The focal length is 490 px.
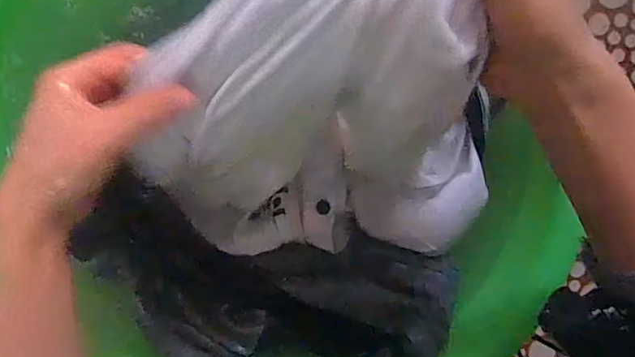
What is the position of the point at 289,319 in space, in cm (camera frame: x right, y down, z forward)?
(-2.4, 12.0, 43.1)

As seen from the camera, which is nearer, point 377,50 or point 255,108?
point 377,50

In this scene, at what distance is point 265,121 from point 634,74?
465 millimetres

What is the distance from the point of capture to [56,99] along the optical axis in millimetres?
264

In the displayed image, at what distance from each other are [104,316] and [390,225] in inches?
9.70

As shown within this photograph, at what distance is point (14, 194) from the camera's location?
26.0 centimetres

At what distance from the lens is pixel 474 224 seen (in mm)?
421

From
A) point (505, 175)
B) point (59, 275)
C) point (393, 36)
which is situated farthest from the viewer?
point (505, 175)

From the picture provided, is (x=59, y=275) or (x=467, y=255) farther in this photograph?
(x=467, y=255)

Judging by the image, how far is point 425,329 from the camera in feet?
1.375

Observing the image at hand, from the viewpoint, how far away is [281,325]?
0.431m

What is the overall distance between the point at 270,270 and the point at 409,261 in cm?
11.9

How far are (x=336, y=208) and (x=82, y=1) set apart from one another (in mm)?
257

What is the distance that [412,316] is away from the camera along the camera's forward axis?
42.0 centimetres

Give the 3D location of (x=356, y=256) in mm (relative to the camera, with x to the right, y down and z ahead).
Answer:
(34, 66, 421)

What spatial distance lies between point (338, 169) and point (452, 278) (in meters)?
0.137

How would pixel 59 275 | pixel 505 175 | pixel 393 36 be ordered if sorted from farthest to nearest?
pixel 505 175
pixel 59 275
pixel 393 36

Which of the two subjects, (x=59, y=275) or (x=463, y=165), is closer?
(x=59, y=275)

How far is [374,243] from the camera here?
420 millimetres

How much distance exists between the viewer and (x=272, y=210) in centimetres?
40.4

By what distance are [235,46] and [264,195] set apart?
171 mm

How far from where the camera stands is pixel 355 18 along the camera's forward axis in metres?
0.242

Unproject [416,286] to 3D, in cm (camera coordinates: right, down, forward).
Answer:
(8.5, 9.0, 42.1)
